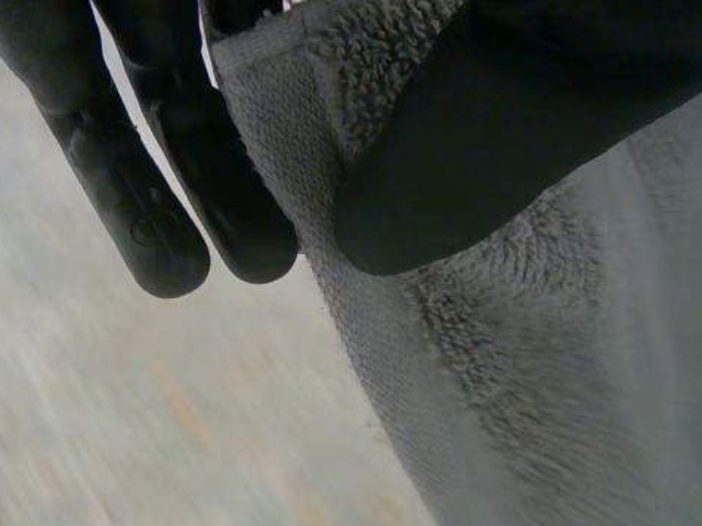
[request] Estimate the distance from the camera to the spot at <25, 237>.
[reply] 0.648 m
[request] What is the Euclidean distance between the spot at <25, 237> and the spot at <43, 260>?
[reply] 0.042 m
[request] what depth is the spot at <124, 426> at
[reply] 0.556 m
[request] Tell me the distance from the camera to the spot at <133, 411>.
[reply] 0.561 m
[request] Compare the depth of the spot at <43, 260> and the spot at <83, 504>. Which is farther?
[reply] the spot at <43, 260>
